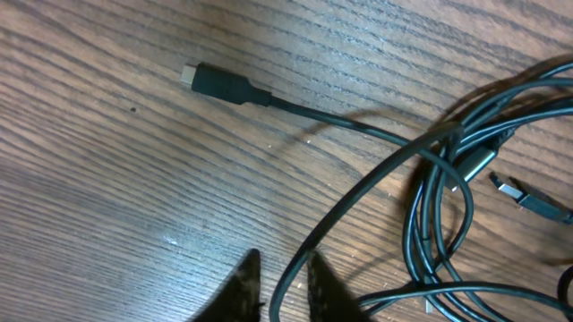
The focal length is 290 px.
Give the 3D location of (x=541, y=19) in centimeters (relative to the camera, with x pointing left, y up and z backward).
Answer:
(-12.2, 6.9, -13.9)

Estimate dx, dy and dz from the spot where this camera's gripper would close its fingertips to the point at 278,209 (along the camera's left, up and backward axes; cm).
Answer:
(0.4, 0.8, -6.0)

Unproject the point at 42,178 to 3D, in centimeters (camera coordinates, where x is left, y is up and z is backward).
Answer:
(11.8, -0.8, -13.9)

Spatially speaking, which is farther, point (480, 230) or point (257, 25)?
point (480, 230)

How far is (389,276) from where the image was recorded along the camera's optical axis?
0.18m

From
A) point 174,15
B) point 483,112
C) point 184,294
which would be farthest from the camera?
point 184,294

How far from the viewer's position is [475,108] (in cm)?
14.3

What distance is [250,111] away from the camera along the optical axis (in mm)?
139

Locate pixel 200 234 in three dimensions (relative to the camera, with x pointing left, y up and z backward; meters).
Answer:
(0.047, -0.039, -0.156)

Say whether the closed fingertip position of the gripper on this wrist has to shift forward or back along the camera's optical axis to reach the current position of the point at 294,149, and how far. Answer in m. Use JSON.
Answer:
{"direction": "forward", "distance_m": 0.051}

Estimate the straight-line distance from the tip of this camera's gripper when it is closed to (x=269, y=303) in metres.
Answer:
0.10

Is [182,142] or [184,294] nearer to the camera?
[182,142]

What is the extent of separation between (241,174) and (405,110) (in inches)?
3.49

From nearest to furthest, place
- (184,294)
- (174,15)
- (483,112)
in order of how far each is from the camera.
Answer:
(174,15) → (483,112) → (184,294)

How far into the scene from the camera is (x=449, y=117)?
0.15 meters

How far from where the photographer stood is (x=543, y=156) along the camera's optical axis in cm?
16.1

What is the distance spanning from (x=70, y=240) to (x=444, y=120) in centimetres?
20.4

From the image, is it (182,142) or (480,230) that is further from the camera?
(480,230)

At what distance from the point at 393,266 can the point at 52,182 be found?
189mm

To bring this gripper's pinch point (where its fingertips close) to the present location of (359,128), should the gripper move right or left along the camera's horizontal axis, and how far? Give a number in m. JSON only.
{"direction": "right", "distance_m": 0.037}

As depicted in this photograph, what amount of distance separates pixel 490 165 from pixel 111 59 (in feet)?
0.65

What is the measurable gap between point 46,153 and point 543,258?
0.29 meters

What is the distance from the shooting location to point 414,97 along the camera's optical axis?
0.14 meters

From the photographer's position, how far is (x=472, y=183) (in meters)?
0.16

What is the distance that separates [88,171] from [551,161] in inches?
9.74

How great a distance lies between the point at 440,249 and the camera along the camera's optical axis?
164 millimetres

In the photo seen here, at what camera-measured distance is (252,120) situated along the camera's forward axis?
0.14 metres
